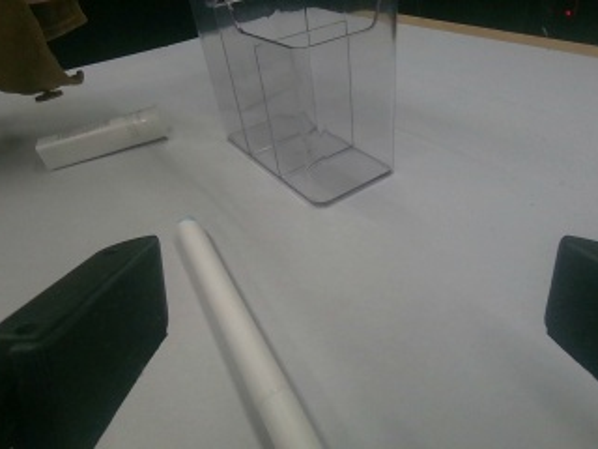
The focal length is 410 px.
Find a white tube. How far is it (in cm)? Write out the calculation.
Position in the image: (271, 395)
Endpoints: (229, 346), (259, 330)
Apparent size = √((259 - 229)² + (346 - 330)²) = 34 px
Physical size ≈ 1.2 cm
Depth = focal length · physical size / apparent size = 410 · 1.2 / 34 = 14.5 cm
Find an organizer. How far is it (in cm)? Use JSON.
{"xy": [299, 53], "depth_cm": 17.5}
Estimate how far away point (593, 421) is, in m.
0.125
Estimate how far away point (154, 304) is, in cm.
7.4
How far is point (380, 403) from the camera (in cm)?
13.8
